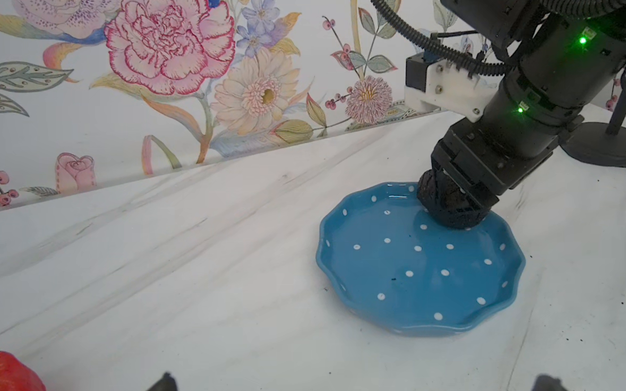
Is the spot at pixel (618,146) out past 300 millimeters from the camera? Write 1 for yes and 0 for no.
Answer: 1
Is the spot at pixel (9,267) out past 210 millimeters from the camera? Write 1 for yes and 0 for no.
Answer: 1
Is the spot at pixel (555,193) out past 200 millimeters from the camera? Write 1 for yes and 0 for no.
Answer: 1
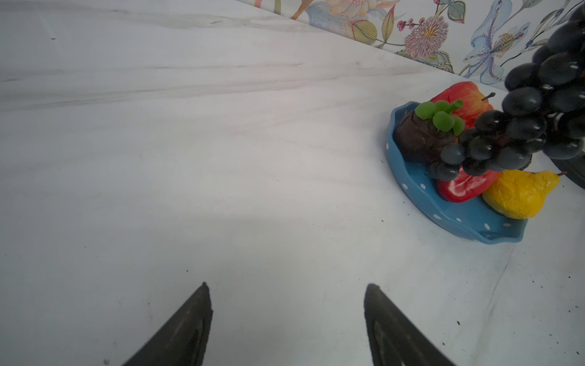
Is the spot at pixel (525,284) out past 600 millimeters from the camera? Write 1 for yes and 0 for no.
Answer: 0
Is the spot at pixel (415,91) out past 900 millimeters from the camera? Write 1 for yes and 0 for no.
Answer: 0
Is the spot at pixel (535,259) out past 200 millimeters from the camera? Write 1 for yes and 0 for no.
Answer: 1
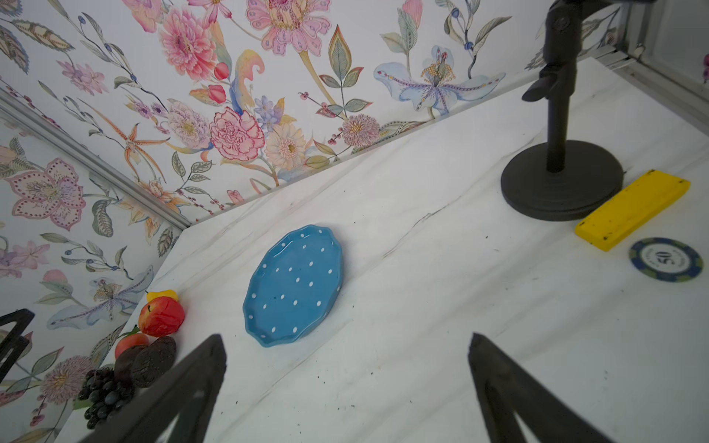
Is the spot at pixel (458,389) out past 200 millimeters from the camera? Write 1 for yes and 0 for no.
Answer: 1
Is the spot at pixel (356,396) out past 100 millimeters from the camera? Write 1 for yes and 0 for no.
Answer: 1
Is the spot at pixel (413,25) out past 280 millimeters from the camera? Write 1 for yes and 0 for no.
Answer: 1
